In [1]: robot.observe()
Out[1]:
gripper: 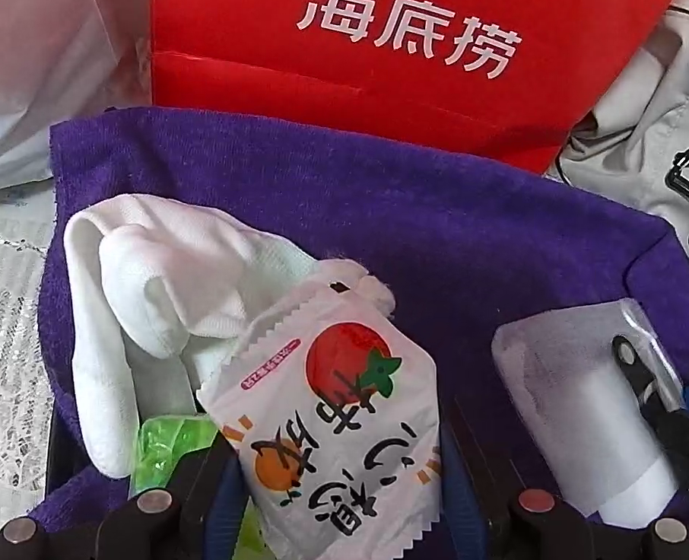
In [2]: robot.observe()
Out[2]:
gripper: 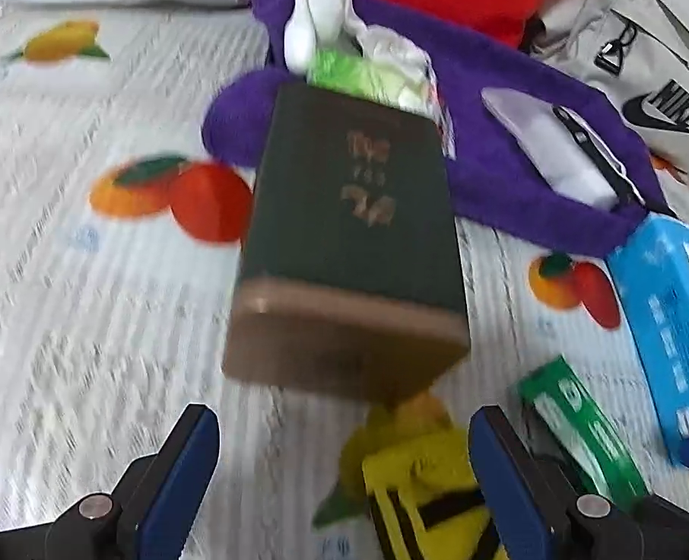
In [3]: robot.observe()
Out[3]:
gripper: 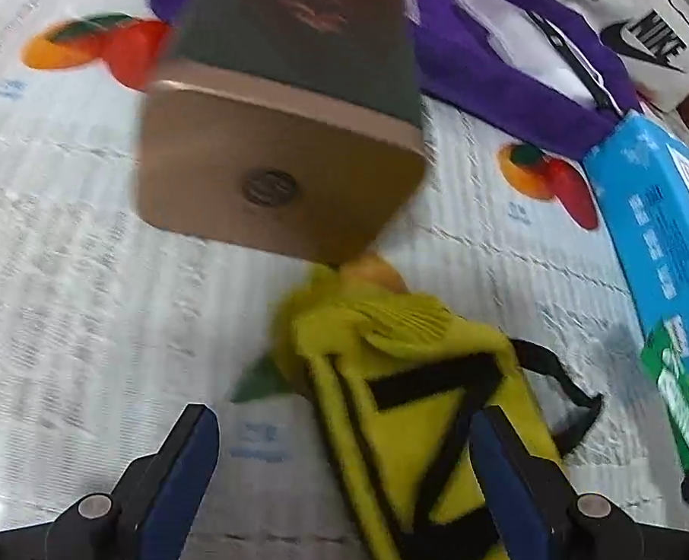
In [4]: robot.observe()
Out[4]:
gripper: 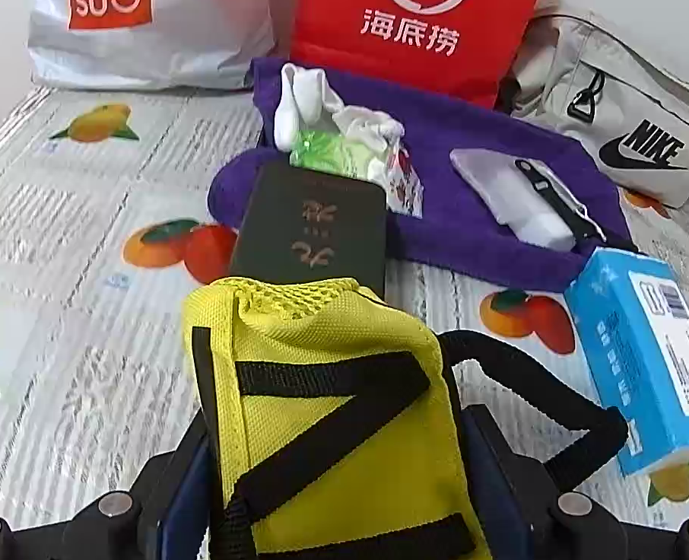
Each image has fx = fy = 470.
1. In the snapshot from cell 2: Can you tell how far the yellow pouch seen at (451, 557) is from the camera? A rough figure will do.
The camera is 15 cm from the yellow pouch seen at (451, 557).
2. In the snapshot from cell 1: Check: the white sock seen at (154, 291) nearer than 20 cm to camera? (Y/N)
Y
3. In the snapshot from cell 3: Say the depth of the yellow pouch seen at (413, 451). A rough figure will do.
Somewhere near 13 cm.
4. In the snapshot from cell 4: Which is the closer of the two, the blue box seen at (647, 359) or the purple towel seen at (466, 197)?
The blue box sits closer.
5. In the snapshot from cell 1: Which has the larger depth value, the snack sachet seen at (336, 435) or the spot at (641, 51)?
Farther: the spot at (641, 51)
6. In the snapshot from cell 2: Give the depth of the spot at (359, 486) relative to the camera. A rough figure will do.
17 cm from the camera.
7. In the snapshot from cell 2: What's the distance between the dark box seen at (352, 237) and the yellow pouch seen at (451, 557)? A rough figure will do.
It's about 12 cm.
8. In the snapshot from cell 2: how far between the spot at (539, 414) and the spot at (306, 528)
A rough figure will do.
It comes to 12 cm.
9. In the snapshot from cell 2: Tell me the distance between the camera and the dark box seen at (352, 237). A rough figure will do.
About 16 cm.
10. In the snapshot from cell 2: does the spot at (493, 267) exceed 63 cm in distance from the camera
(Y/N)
N
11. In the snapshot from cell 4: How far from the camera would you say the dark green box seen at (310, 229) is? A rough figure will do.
24 cm from the camera.
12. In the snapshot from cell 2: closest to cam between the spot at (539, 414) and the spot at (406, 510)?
The spot at (406, 510).
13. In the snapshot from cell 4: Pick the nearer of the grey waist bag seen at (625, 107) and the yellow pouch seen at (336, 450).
Pretty sure it's the yellow pouch.
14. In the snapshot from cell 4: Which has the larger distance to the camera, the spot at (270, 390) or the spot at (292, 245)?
That's the spot at (292, 245).
